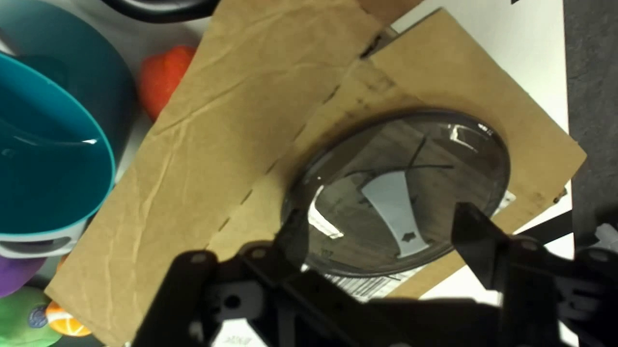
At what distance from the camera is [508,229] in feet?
0.675

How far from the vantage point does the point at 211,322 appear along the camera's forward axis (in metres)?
0.087

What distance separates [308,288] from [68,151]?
0.235 meters

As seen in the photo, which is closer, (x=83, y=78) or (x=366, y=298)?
(x=83, y=78)

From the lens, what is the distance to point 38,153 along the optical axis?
0.241m

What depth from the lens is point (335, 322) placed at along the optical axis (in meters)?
0.081

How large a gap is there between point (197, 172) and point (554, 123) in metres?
0.165

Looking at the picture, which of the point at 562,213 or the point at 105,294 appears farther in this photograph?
the point at 562,213

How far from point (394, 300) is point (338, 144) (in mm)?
65

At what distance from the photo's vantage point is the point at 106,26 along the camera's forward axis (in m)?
0.212

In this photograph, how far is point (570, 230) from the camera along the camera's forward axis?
16.72 inches

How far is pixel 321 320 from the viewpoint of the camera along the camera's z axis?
0.085 m

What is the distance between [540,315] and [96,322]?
23.6 centimetres

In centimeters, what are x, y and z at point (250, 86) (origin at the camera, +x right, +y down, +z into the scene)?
(-2.4, -3.6, 14.3)

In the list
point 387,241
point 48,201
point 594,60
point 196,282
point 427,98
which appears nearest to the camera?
point 196,282

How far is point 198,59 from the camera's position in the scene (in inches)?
5.96

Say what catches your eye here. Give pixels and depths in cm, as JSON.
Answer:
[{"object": "pale grey handle", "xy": [393, 206], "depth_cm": 17.4}, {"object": "lid", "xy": [434, 193], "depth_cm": 17.3}]

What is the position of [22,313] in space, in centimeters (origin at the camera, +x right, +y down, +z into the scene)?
(-25.1, 12.1, 30.9)
